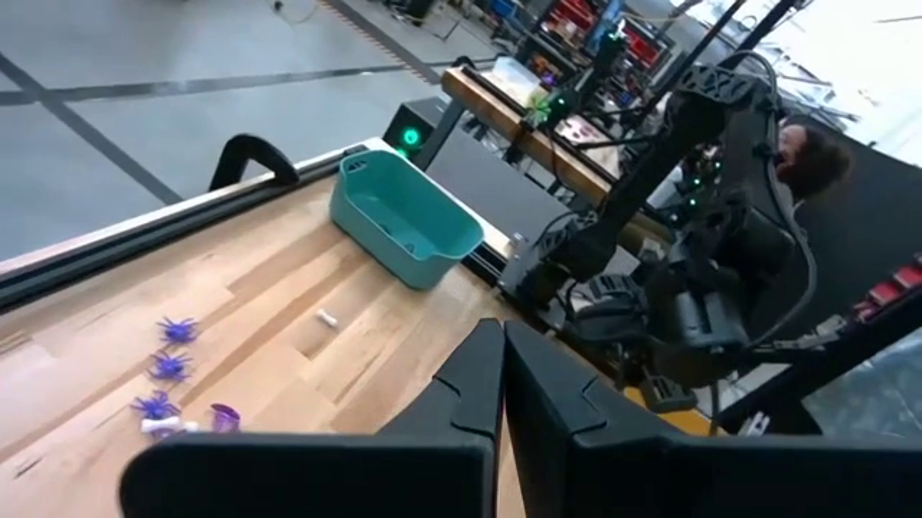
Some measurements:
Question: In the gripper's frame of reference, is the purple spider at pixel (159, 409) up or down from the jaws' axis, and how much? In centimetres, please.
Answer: down by 16.9 centimetres

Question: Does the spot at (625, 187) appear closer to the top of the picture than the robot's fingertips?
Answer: yes

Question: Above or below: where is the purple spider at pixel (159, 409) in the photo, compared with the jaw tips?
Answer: below

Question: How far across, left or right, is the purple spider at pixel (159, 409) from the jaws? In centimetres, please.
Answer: left by 24.2 centimetres

